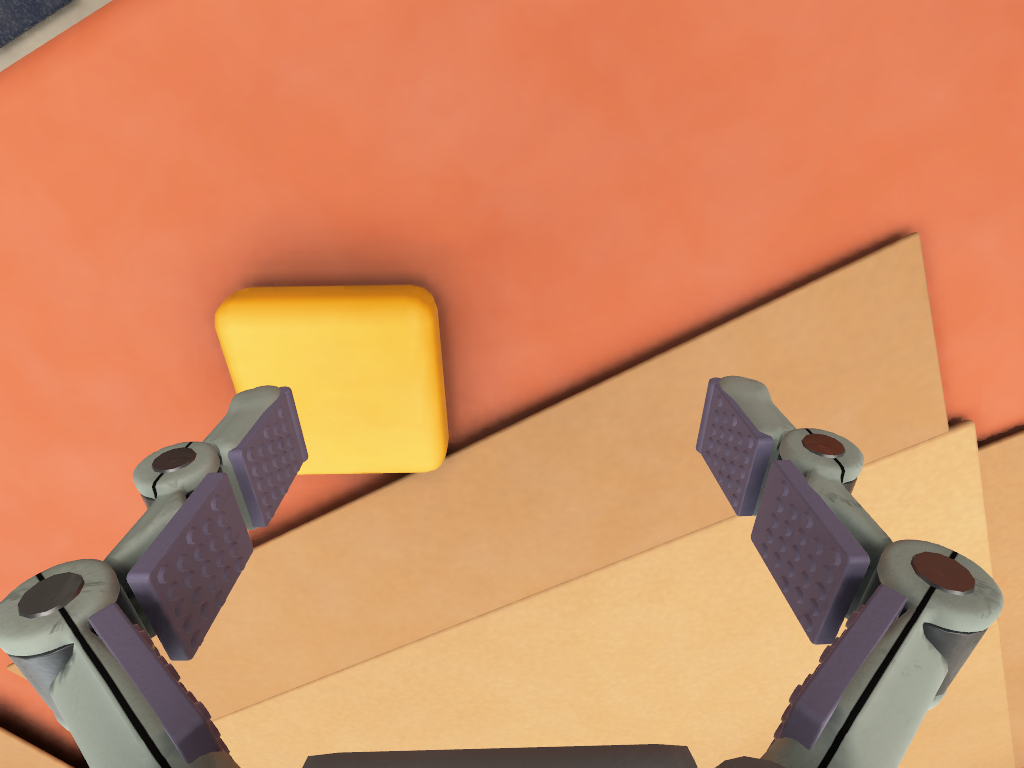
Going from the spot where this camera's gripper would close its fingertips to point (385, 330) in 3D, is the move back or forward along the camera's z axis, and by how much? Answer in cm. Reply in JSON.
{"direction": "forward", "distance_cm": 9.2}

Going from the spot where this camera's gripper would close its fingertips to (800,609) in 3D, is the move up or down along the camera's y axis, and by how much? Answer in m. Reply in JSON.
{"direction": "down", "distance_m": 0.033}

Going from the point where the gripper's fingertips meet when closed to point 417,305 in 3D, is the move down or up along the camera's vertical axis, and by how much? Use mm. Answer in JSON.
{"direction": "up", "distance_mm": 43}

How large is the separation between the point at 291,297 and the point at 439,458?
106mm

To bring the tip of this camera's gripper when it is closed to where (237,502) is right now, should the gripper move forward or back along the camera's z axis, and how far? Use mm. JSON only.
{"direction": "back", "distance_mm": 24}

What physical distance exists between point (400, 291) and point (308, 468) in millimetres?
107

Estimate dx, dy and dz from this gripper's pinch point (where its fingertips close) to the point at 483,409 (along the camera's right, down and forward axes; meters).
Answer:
(-0.013, 0.006, 0.156)

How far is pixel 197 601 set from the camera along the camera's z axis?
0.093 meters

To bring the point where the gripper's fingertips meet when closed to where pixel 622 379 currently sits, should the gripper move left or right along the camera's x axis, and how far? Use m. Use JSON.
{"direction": "right", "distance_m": 0.060}

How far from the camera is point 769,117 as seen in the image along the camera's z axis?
8.76 inches

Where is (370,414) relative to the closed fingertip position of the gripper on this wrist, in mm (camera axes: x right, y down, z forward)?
(-66, 6, 115)

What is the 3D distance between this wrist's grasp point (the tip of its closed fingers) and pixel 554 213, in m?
0.136

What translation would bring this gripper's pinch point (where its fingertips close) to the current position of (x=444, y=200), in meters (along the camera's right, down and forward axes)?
(-0.028, -0.092, 0.098)

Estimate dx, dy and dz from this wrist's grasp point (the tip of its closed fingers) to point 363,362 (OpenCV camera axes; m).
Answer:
(-0.065, -0.018, 0.100)

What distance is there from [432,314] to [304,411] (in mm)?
79

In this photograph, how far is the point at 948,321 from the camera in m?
0.272

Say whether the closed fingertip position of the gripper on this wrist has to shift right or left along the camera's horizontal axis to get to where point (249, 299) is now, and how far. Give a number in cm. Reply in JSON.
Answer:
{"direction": "left", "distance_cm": 11.4}

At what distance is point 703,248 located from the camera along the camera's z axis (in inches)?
9.87

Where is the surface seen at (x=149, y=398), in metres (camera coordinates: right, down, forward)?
(-0.199, 0.008, 0.289)

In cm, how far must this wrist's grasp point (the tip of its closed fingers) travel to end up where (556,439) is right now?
15.6
